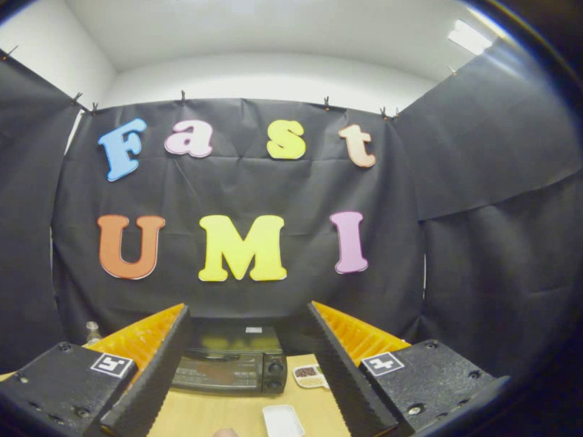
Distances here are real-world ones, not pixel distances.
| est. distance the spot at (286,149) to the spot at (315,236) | 0.483 m |
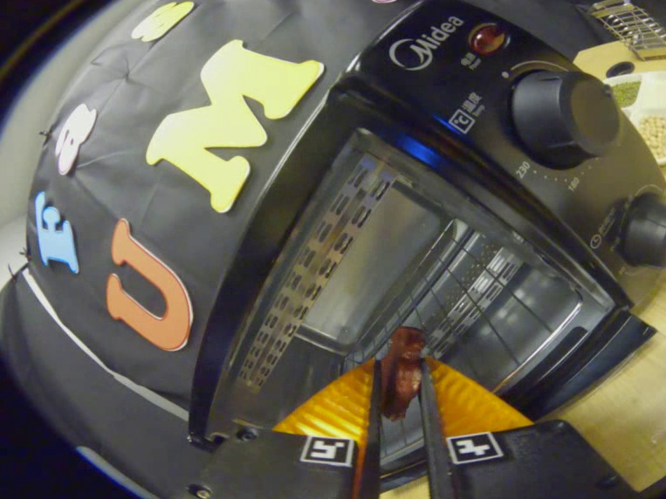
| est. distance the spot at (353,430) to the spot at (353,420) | 0.007 m |
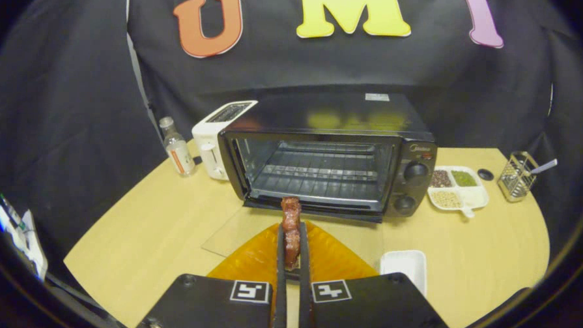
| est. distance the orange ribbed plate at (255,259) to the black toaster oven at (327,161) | 0.407 m |
